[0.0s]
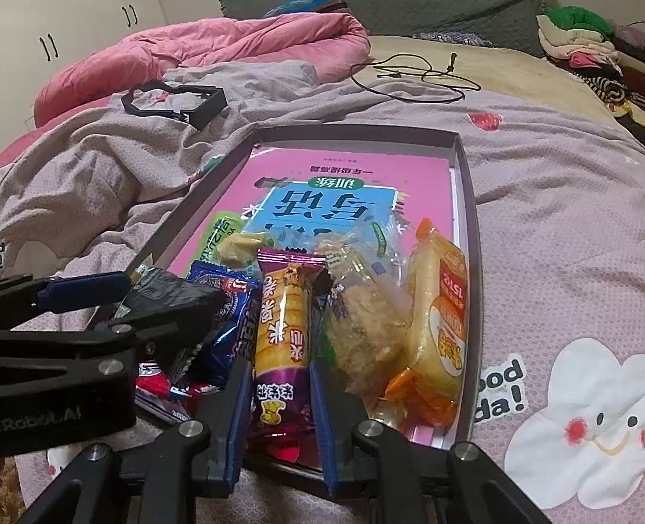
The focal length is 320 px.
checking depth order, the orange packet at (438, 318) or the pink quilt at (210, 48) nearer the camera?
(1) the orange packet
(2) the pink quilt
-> 1
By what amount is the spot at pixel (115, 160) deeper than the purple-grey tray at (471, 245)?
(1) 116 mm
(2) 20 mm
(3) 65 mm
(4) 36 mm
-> 1
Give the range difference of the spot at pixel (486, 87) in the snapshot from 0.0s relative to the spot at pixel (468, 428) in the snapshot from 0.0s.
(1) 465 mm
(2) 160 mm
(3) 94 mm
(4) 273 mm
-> 1
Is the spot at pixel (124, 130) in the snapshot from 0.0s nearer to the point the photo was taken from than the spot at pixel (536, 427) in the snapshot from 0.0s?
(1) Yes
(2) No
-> 2
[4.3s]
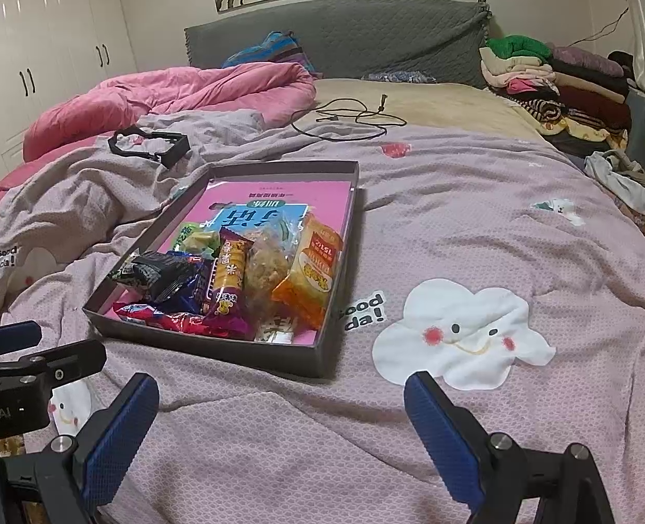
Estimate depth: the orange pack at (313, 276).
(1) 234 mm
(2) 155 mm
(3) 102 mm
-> 1
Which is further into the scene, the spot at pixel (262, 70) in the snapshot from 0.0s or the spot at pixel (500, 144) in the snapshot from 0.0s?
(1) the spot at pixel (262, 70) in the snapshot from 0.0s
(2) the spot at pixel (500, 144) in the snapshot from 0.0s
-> 1
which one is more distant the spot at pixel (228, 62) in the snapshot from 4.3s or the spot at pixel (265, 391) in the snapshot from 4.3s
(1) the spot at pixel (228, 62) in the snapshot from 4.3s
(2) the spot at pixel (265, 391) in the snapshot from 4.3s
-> 1
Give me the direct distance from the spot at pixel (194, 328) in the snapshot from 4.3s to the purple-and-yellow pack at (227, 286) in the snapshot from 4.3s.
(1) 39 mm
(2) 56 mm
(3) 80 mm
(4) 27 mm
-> 1
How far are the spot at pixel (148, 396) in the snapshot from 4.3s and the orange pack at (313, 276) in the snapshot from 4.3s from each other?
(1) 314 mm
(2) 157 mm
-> 2
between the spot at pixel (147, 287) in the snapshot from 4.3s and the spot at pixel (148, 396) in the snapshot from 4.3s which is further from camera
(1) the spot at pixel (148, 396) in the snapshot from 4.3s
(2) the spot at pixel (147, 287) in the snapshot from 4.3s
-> 2
